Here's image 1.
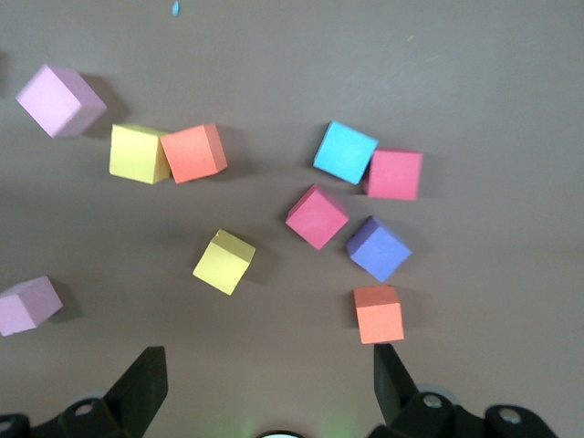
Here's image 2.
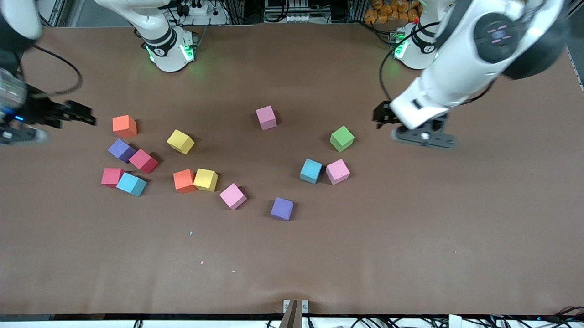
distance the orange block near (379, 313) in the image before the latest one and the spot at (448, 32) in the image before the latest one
The distance separating the orange block near (379, 313) in the image before the latest one and the spot at (448, 32) in the image before the latest one is roughly 379 millimetres.
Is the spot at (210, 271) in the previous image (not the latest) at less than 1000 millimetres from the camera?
yes
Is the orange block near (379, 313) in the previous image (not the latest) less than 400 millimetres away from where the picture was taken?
no
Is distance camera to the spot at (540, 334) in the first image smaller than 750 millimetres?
yes
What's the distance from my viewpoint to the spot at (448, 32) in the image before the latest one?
Seen from the camera, the spot at (448, 32) in the image before the latest one lies at a depth of 442 millimetres.
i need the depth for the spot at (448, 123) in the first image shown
The depth of the spot at (448, 123) in the first image shown is 473 millimetres.
